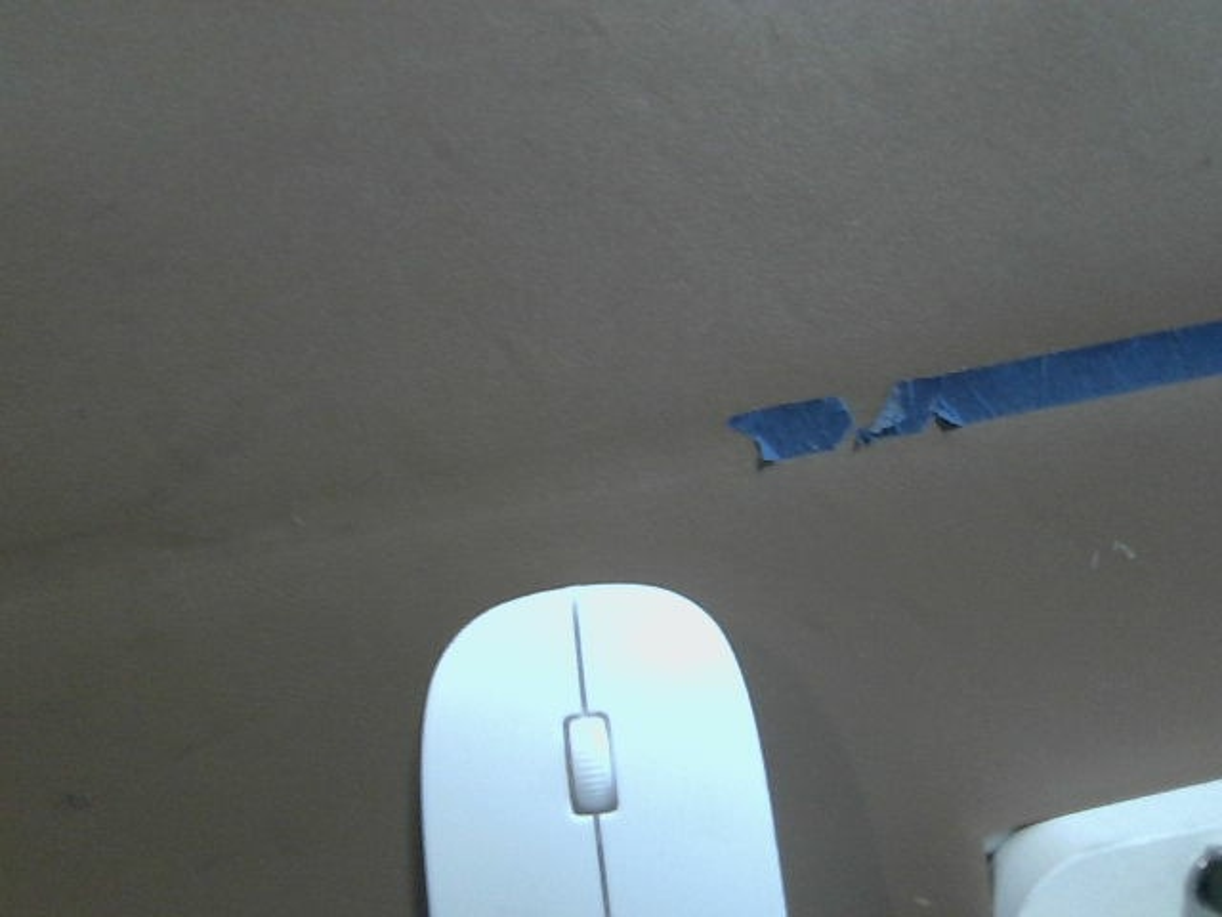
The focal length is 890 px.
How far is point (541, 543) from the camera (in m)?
0.16
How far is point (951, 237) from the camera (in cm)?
16.3
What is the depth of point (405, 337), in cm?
16.3
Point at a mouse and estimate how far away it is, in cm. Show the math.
Location: (596, 778)
Endpoints: (422, 749), (760, 749)
Apparent span = 760 - 422 = 338 px
Real span ~ 5.5 cm
Distance = focal length * real span / apparent span = 890 * 5.5 / 338 = 14.5 cm
